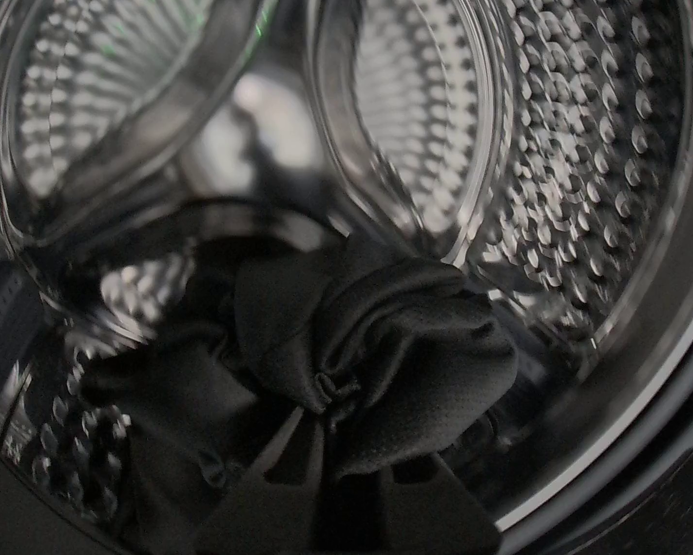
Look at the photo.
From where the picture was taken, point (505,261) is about 240 mm away.
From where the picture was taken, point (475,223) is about 266 mm away.
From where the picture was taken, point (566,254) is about 176 mm away.
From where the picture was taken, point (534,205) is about 199 mm away.
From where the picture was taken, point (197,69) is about 103 mm away.
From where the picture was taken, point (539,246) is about 201 mm away.
